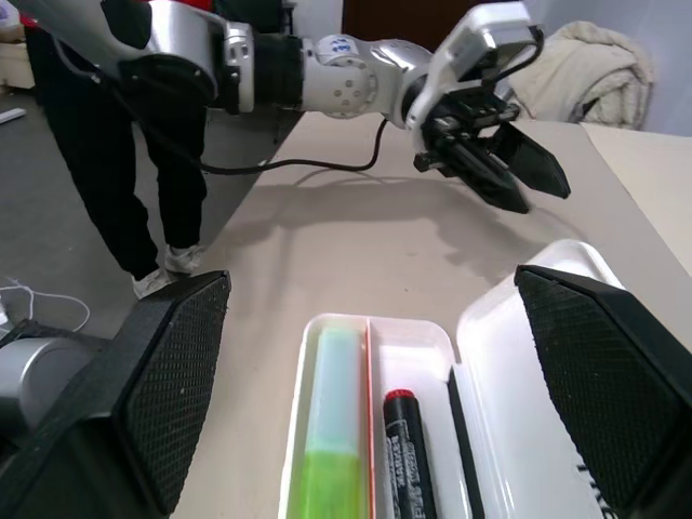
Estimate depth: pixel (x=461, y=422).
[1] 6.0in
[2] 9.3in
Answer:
2
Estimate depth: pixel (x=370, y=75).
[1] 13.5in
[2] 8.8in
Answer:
1
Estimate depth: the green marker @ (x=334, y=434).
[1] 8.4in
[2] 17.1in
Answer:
1
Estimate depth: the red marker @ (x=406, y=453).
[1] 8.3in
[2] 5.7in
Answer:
1
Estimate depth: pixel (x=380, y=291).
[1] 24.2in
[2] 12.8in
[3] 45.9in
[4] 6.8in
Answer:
2
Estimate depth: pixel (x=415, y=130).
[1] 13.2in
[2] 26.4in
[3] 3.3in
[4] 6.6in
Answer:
1
